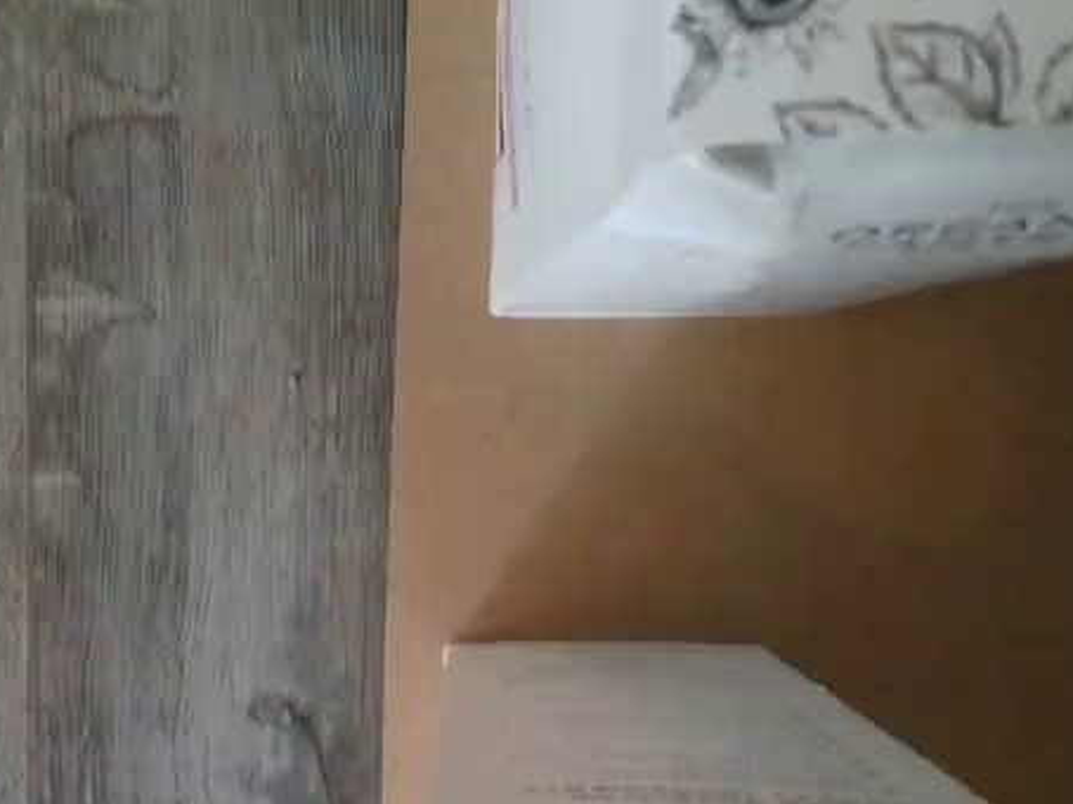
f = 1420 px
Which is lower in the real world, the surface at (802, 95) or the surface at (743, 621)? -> surface at (743, 621)
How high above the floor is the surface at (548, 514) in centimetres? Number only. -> 7.3
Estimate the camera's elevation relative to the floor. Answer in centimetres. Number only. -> 36.7
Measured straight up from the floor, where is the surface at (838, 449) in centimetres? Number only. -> 7.7
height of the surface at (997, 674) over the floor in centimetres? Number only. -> 7.9
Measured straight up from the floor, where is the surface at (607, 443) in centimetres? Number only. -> 7.4
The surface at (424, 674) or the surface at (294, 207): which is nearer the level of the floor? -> surface at (294, 207)
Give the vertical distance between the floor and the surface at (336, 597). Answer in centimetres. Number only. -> 0.0
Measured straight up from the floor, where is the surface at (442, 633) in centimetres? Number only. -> 7.1
